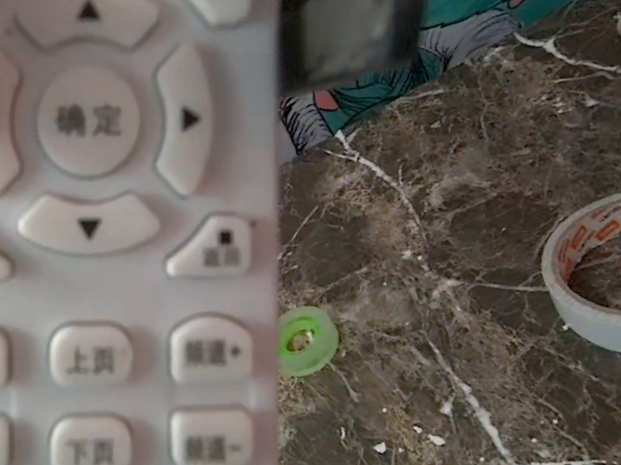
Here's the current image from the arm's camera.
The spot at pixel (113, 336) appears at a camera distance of 7.3 cm.
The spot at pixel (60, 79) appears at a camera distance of 7.1 cm.
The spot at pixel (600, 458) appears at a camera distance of 37.1 cm.
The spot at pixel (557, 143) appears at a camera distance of 52.7 cm.
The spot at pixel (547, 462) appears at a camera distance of 37.7 cm.
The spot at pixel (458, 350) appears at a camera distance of 44.0 cm.
